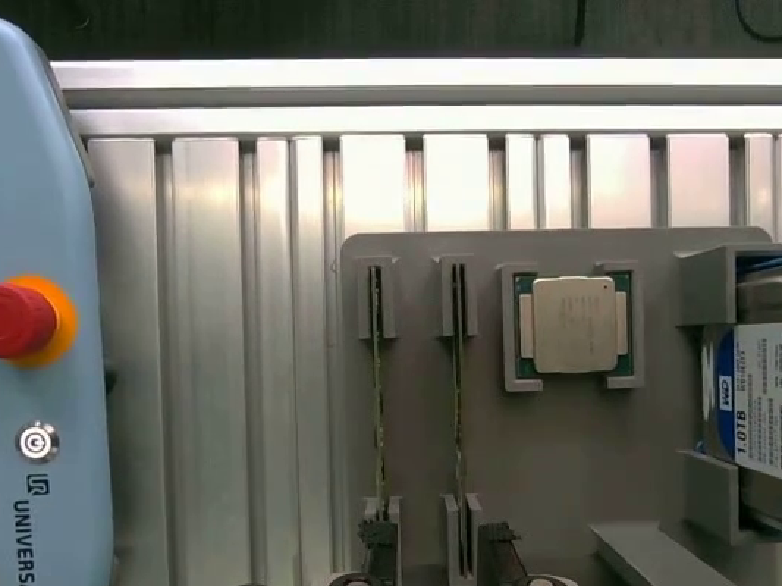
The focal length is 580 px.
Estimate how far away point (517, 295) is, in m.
0.26
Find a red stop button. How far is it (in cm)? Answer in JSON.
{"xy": [9, 319], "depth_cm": 21.5}
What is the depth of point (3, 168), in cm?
23.0
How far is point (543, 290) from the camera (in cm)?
25.9
